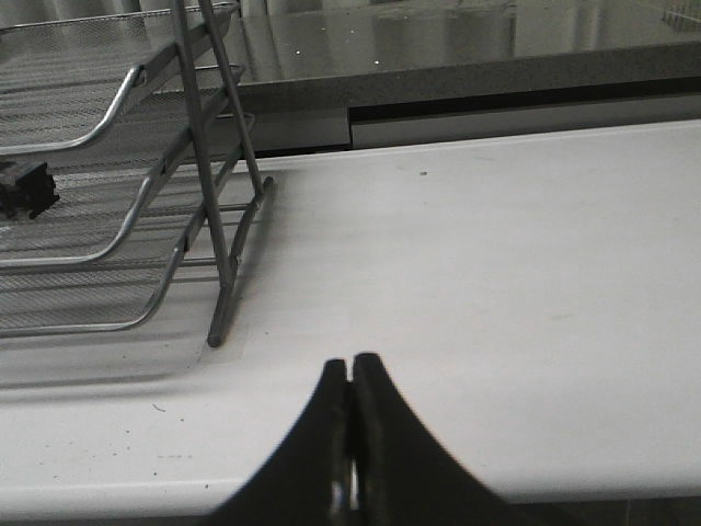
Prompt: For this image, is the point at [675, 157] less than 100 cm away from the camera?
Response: Yes.

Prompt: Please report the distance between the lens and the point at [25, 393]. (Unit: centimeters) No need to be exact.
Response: Depth: 37 cm.

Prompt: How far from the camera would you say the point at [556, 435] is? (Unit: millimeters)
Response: Roughly 299 mm from the viewpoint.

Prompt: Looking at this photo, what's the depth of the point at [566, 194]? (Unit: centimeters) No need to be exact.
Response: Around 53 cm.

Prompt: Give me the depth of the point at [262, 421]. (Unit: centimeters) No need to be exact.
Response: Looks like 33 cm.

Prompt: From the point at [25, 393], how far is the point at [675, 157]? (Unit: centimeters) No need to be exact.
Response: It's about 64 cm.

